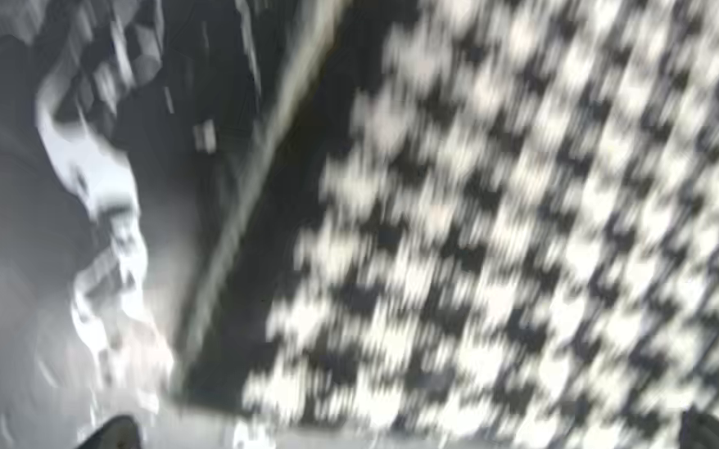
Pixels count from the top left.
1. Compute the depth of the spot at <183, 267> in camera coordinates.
About 20.3 cm
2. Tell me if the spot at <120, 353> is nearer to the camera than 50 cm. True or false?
True
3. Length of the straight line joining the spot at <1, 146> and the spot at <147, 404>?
About 9.4 cm
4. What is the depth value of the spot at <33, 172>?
About 18.2 cm
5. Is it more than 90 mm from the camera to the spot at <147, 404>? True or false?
True
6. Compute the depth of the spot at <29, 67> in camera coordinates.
About 17.4 cm
